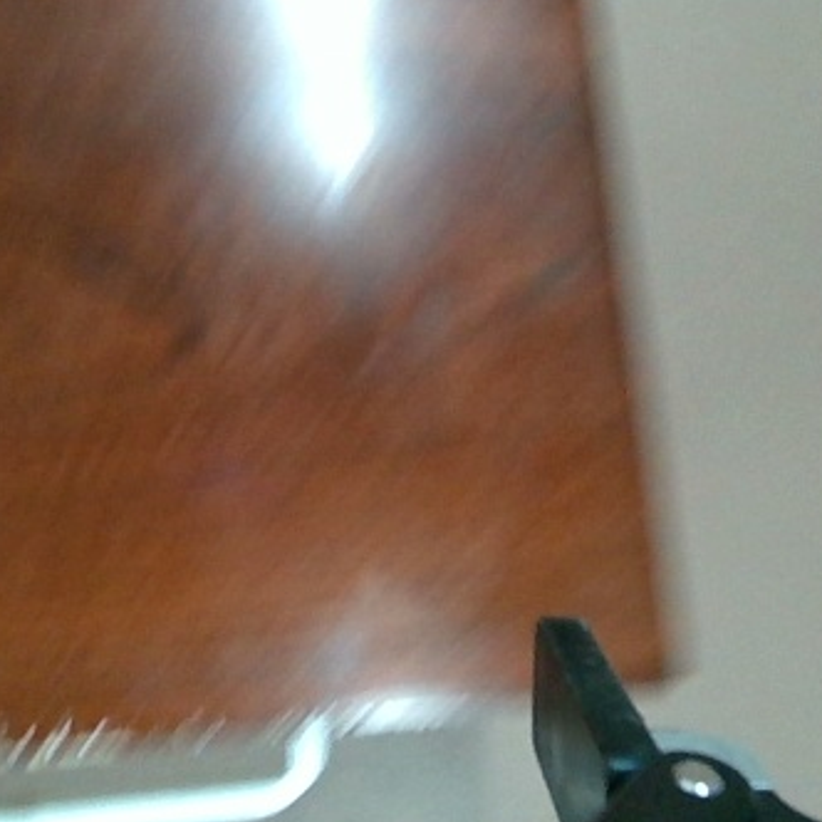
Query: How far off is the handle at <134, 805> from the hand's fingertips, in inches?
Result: approx 6.3 inches
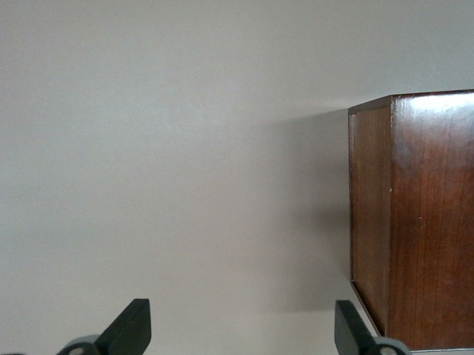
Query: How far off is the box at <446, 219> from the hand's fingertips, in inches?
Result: approx 13.3 inches
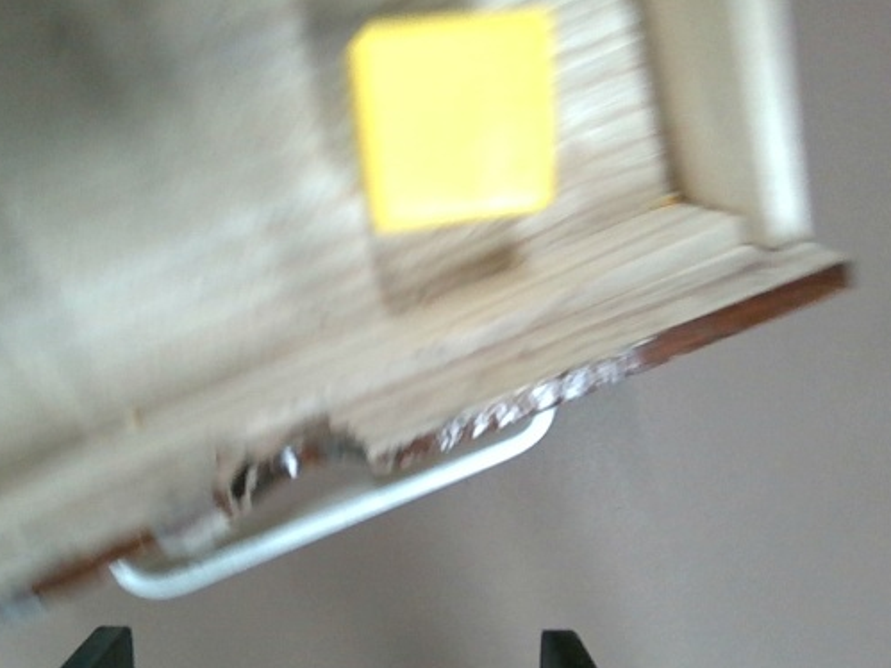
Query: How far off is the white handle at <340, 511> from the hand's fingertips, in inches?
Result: approx 3.5 inches
